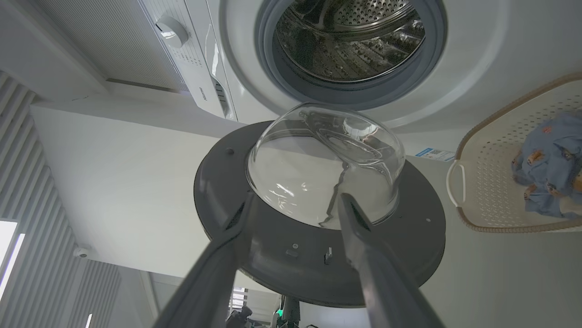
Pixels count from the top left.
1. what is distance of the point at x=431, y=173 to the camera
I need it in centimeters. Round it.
About 78 cm from the camera.
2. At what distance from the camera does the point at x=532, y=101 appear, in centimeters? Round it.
Approximately 36 cm.
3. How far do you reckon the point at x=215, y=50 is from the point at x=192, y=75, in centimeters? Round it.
My estimate is 14 cm.
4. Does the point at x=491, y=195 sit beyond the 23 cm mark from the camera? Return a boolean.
True
